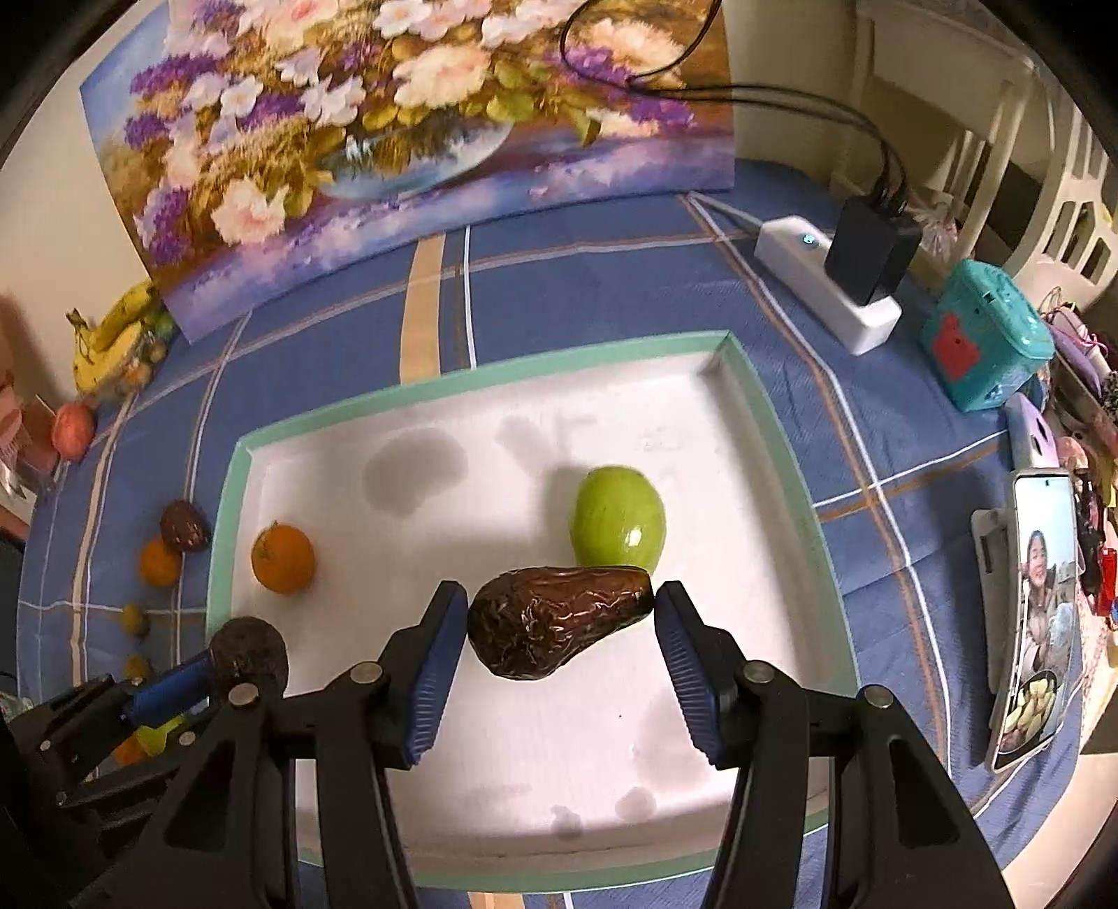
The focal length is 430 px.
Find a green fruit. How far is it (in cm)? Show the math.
Location: (619, 525)
Edge pixels: (572, 512), (665, 524)
Size in the image = √((665 − 572)² + (524 − 512)²) = 94 px
Actual size ≈ 3.6 cm
Depth = focal length × actual size ÷ size in the image = 430 × 3.6 ÷ 94 = 16.5 cm
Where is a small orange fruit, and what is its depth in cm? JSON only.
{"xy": [281, 550], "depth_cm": 17.4}
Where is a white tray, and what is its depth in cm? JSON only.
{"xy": [568, 781], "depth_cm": 14.5}
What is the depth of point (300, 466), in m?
0.23
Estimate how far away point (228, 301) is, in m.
0.31
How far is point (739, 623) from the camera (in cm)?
16.5
